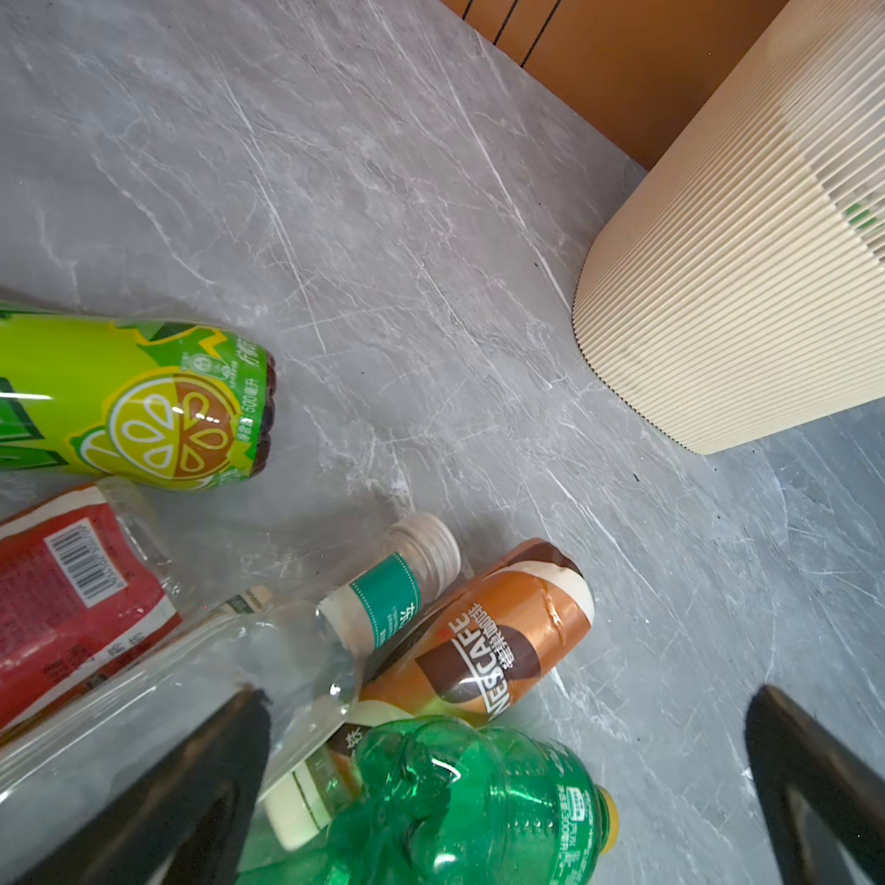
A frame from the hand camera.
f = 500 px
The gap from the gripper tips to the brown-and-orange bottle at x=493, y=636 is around 5 inches.
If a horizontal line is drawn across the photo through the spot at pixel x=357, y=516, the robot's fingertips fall below it.
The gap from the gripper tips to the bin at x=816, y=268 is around 12 inches.
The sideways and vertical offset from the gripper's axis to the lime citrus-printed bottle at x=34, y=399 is 6 inches left and 1 inch up.
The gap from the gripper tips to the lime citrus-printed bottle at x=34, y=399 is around 7 inches.
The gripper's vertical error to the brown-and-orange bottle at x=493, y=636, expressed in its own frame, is 4 inches down.
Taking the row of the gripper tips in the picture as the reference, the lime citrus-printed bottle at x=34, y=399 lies above it.
